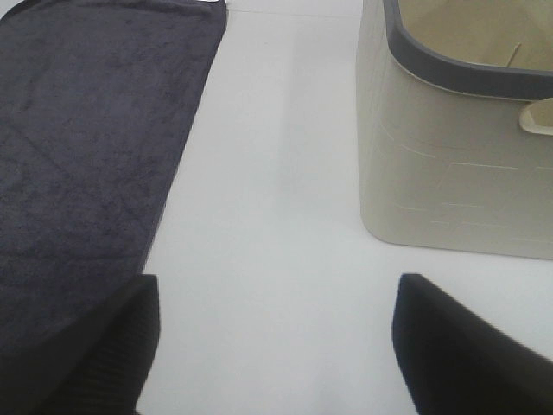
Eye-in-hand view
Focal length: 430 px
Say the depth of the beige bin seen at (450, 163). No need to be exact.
Maybe 31 cm.
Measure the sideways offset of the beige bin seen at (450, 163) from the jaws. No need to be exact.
Probably 13 cm right.
